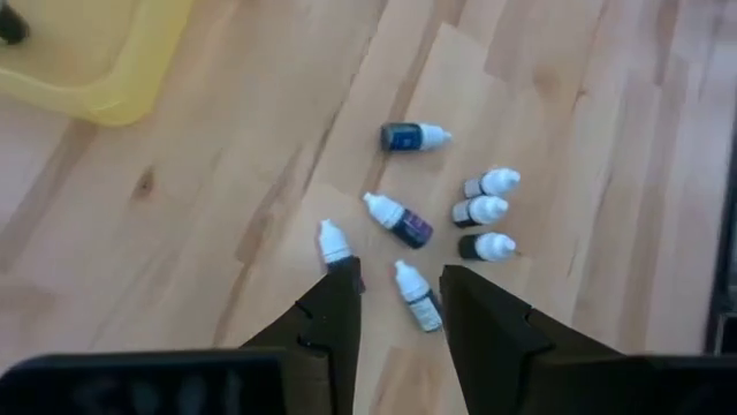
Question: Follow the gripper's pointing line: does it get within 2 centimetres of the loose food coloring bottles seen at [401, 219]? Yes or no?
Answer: no

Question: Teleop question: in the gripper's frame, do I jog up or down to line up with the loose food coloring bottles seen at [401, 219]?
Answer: down

